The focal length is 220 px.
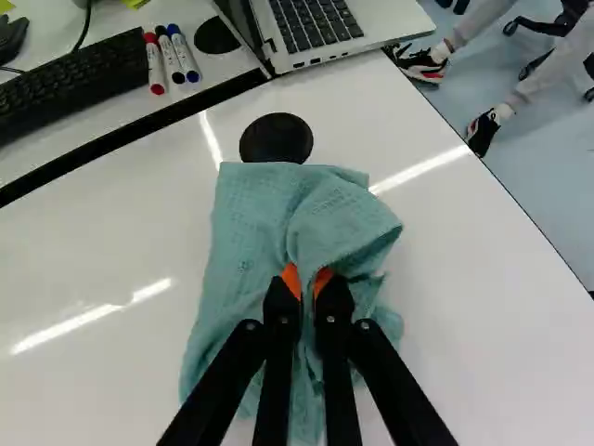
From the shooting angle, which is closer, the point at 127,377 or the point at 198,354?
the point at 198,354

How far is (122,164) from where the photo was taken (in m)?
0.275

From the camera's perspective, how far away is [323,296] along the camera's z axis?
125 millimetres

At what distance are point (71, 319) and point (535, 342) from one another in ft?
1.440

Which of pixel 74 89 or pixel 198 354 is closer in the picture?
pixel 198 354

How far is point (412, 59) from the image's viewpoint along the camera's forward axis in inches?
48.18

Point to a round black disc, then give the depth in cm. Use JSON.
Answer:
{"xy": [277, 138], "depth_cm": 27.0}

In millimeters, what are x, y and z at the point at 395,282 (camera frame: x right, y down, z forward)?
(85, 48, 209)

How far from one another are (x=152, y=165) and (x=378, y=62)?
32.2 cm

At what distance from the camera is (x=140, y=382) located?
7.76 inches

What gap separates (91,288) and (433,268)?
0.348 m

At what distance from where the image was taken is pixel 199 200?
0.828 feet

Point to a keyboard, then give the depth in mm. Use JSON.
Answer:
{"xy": [75, 83], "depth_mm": 289}

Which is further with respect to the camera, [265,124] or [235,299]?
[265,124]

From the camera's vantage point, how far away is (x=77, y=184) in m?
0.270

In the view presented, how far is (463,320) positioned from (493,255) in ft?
0.233

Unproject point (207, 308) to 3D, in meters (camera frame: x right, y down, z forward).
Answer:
(-0.082, 0.064, 0.184)

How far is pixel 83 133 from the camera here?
0.953 ft

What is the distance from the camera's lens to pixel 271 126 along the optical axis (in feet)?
0.903

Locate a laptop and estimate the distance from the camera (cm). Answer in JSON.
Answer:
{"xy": [320, 28], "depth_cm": 29.8}

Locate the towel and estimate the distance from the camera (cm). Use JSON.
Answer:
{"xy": [251, 233], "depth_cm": 19.0}
